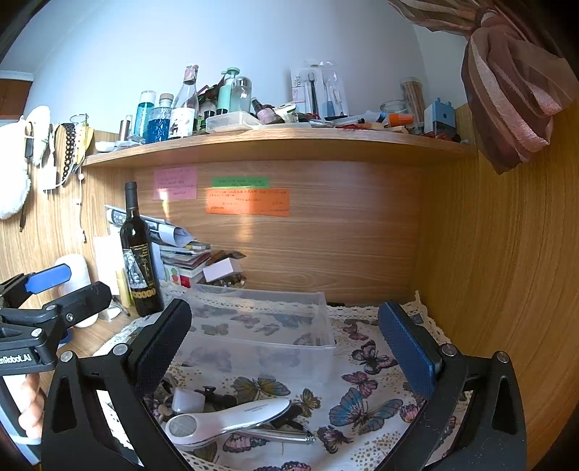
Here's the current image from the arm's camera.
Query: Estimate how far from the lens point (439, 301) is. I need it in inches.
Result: 13.1
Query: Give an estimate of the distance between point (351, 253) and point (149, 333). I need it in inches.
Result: 19.2
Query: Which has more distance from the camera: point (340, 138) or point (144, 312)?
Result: point (144, 312)
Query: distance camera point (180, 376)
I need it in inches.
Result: 10.4
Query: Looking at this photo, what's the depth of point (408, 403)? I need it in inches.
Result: 8.0
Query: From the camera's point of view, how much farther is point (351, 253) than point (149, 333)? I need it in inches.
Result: 17.3
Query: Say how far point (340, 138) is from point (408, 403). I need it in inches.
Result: 14.3
